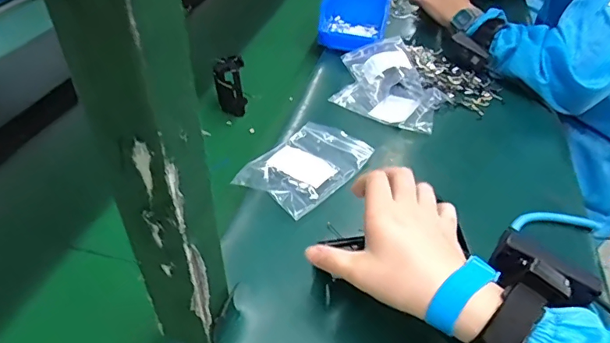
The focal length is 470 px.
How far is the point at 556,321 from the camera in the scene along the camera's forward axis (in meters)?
0.297

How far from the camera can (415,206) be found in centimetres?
38.6

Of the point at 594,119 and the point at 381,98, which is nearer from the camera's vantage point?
the point at 381,98

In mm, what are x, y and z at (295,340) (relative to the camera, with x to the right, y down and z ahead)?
(-8, 136, 376)

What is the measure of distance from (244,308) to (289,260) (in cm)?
6.6

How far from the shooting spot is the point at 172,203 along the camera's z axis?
25.1 centimetres

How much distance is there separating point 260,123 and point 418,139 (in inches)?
8.33

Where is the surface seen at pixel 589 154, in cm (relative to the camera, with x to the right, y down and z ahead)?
(52.0, -3.1, 85.3)

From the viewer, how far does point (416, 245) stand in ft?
1.132

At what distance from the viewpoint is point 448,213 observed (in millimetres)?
397

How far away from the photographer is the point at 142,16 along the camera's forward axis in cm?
18.9

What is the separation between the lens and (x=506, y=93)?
27.72 inches

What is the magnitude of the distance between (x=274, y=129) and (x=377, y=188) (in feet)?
0.850

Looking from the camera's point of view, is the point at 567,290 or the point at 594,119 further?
the point at 594,119

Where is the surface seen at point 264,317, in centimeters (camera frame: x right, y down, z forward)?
(-3.3, 12.1, 38.5)

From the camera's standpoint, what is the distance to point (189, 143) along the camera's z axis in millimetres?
248

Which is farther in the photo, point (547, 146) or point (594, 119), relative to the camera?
point (594, 119)

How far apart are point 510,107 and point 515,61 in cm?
8.7

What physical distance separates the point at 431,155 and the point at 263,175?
0.236m

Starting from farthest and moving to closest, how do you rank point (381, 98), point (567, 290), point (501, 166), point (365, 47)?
point (365, 47) → point (381, 98) → point (501, 166) → point (567, 290)

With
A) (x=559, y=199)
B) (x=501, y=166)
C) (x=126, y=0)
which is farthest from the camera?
(x=501, y=166)

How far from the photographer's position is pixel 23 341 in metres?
0.387

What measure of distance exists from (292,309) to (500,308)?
16.8 centimetres
